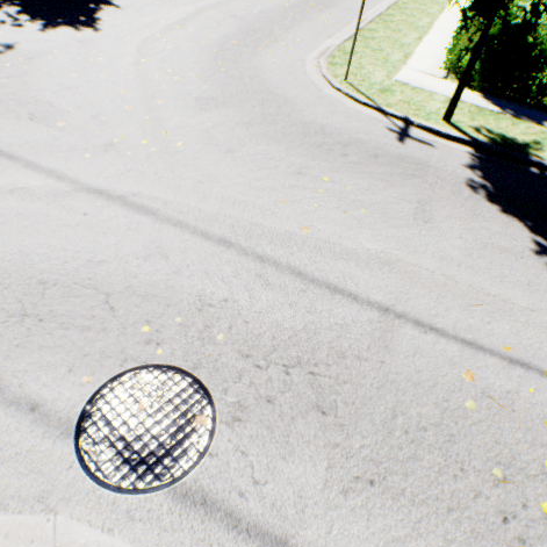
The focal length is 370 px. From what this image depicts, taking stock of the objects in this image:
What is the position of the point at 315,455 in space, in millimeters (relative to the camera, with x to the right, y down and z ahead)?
(368, 1602, 3094)

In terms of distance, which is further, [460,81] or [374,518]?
[460,81]

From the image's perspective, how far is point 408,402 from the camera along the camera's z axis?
3.53 metres

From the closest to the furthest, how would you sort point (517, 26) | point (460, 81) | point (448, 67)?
1. point (460, 81)
2. point (517, 26)
3. point (448, 67)

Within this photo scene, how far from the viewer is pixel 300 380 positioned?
11.8ft

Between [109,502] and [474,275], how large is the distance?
4.89 m

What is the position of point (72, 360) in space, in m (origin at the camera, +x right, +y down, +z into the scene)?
(-1.87, 0.83, 3.49)

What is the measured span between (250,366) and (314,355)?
682mm

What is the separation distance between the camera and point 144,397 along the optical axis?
10.8 feet

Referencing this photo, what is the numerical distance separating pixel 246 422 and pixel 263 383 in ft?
1.36

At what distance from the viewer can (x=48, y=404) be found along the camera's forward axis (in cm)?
317

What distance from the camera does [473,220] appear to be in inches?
234

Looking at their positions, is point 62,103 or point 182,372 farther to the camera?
point 62,103

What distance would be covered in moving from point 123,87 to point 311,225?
5077 mm

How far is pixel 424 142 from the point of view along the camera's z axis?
306 inches

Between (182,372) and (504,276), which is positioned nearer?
(182,372)

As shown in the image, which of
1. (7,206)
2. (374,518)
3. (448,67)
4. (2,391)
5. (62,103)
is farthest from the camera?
(448,67)

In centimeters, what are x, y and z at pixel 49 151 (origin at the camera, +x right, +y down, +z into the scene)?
(-332, -177, 589)

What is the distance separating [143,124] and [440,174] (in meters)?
5.34

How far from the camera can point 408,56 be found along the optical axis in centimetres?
1134

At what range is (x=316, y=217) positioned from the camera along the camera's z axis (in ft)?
18.0

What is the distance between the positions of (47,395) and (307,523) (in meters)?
2.45

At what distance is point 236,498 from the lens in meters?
2.80
